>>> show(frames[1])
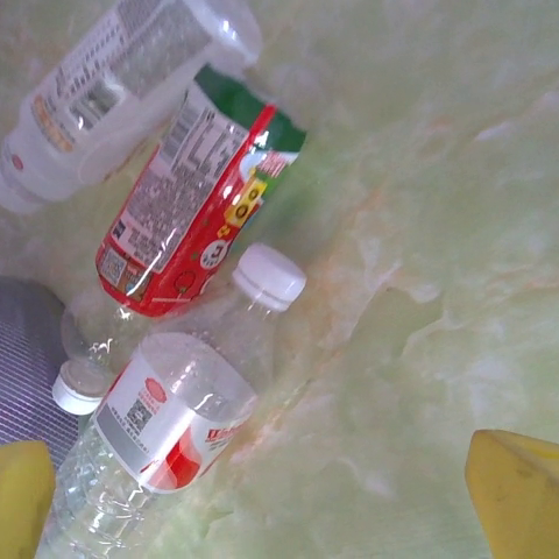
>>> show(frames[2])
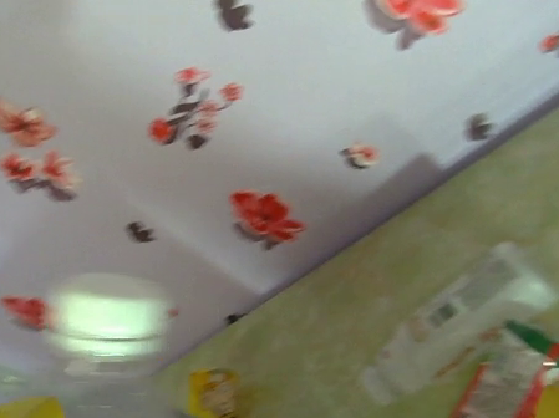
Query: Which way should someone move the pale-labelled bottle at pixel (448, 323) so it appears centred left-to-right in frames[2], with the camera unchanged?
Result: left
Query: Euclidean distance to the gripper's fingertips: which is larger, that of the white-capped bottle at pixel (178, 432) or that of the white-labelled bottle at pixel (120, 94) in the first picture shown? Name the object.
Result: white-labelled bottle
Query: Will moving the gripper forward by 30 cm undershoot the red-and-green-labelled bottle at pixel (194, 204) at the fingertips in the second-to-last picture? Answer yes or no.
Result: no
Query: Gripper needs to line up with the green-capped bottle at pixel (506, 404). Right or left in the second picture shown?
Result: right
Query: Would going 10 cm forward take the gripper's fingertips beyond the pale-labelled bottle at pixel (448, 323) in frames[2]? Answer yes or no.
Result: no
